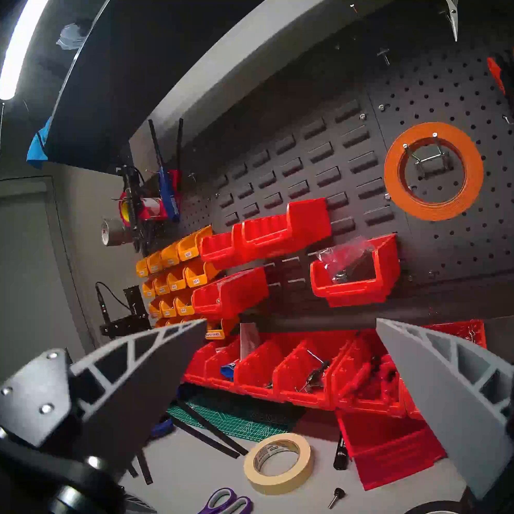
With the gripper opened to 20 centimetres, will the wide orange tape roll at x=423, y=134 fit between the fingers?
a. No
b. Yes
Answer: b.
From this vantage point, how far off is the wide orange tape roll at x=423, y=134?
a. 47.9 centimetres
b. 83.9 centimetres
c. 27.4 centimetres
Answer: c.
